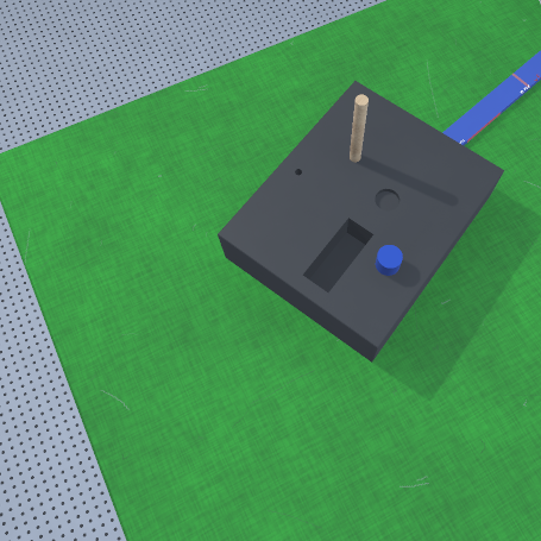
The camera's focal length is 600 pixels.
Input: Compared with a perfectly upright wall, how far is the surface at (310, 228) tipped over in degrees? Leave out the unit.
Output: 90
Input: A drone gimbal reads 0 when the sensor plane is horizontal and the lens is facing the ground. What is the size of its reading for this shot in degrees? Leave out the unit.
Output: 22
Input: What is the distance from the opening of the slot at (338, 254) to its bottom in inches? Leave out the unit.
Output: 1
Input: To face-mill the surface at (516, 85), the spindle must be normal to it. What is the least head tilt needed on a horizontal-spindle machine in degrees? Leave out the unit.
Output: 90
